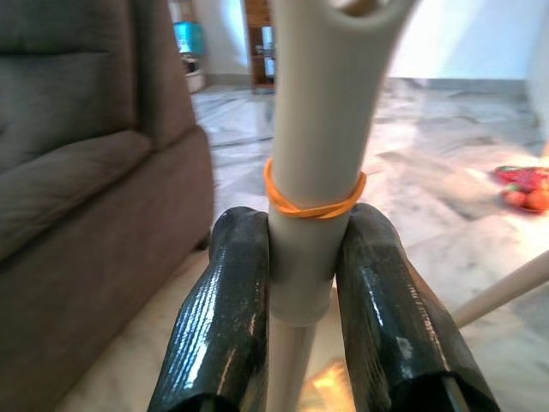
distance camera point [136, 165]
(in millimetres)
845 mm

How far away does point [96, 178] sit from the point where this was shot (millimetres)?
764 mm

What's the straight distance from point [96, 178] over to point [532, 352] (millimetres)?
1109 mm

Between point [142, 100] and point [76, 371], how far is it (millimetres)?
654 mm

